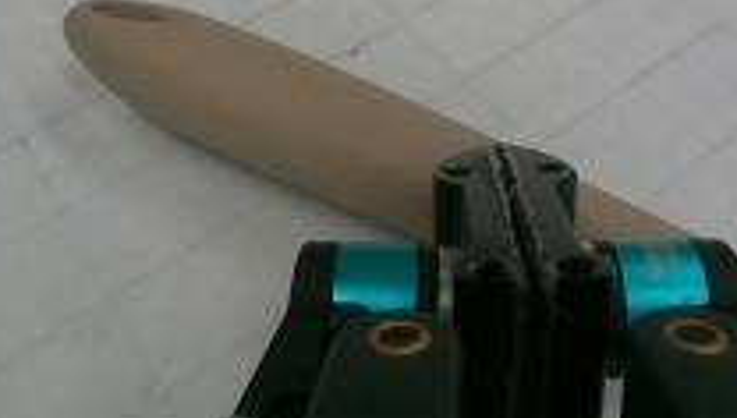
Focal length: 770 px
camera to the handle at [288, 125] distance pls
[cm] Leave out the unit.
10.6
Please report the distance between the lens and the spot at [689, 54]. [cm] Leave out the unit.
13.9
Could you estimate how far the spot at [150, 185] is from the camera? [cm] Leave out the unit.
13.4
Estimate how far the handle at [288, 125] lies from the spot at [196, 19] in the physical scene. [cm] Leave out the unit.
3.3
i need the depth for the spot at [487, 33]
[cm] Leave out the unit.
14.6
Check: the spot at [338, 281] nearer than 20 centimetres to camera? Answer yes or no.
Yes
